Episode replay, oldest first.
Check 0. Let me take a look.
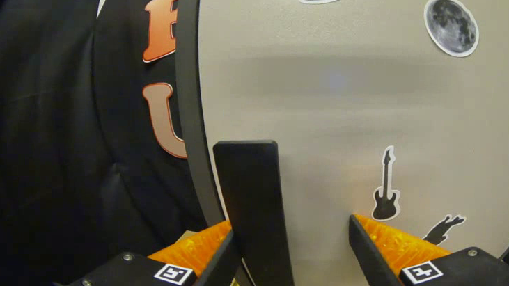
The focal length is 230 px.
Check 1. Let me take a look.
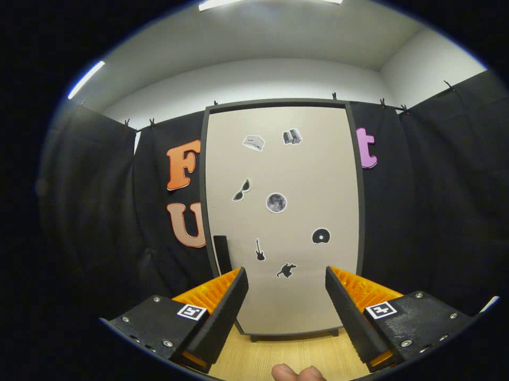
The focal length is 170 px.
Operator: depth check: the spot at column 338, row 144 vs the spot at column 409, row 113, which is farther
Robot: the spot at column 409, row 113
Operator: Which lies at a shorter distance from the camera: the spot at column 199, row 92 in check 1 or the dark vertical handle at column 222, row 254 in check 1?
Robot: the dark vertical handle at column 222, row 254 in check 1
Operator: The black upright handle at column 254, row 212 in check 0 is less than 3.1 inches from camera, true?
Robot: no
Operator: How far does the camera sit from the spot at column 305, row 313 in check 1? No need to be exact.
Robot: roughly 12 inches
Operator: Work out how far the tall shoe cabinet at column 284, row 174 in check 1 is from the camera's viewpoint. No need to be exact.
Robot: roughly 13 inches
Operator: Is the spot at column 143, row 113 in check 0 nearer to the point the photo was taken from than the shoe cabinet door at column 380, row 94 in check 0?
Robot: no
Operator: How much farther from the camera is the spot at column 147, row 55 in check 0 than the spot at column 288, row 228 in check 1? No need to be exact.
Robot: 13 inches
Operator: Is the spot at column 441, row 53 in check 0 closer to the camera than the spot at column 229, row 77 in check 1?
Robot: yes
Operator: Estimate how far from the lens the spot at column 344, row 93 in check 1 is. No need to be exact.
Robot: roughly 35 inches
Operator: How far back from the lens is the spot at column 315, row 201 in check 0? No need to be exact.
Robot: roughly 5 inches
